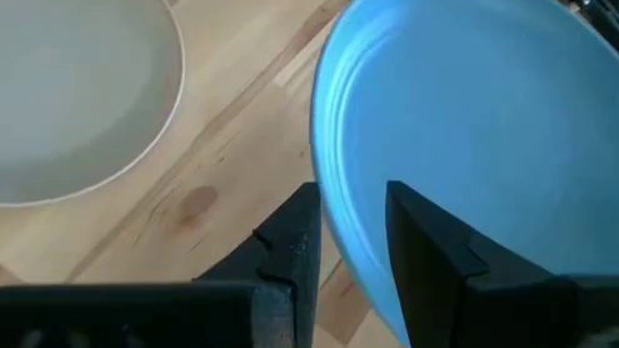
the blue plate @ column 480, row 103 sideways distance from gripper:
0.07 m right
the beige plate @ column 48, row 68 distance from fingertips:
0.26 m
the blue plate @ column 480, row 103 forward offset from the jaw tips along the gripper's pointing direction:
0.10 m
